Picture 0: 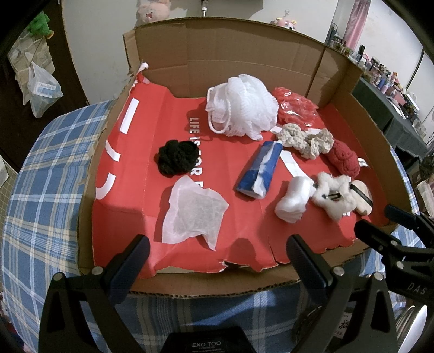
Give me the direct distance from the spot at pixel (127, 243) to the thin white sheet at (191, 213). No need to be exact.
6 cm
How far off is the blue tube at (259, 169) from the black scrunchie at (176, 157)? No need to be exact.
8 cm
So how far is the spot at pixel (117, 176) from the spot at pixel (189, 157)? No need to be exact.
7 cm
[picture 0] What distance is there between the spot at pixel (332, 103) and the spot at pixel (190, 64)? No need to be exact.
28 cm
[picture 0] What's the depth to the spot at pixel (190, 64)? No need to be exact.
19 cm
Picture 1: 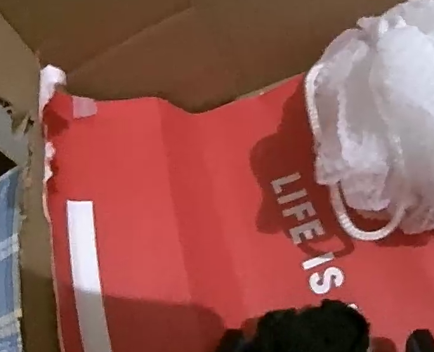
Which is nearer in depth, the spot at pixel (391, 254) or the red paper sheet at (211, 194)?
the spot at pixel (391, 254)
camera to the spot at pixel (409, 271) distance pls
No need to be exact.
13 cm
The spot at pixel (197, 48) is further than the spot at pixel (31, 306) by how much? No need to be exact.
7 cm
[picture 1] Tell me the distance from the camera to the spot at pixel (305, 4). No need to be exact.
16 cm
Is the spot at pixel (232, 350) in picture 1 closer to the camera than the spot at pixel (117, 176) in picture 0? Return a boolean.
true
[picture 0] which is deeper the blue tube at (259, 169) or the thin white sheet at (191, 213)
the blue tube
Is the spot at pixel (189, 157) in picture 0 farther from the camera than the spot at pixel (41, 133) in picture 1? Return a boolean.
true
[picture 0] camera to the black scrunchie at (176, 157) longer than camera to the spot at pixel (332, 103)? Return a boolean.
false
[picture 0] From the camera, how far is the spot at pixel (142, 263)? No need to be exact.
9 cm
